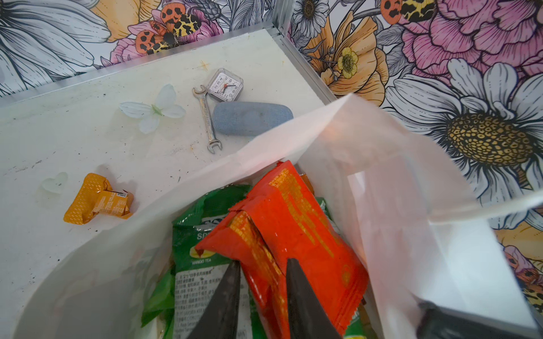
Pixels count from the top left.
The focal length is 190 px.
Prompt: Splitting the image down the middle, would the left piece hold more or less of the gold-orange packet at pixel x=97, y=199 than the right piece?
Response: more

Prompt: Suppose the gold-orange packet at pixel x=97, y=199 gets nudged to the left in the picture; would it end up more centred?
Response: no

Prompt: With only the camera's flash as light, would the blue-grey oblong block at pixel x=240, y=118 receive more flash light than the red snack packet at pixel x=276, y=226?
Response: no

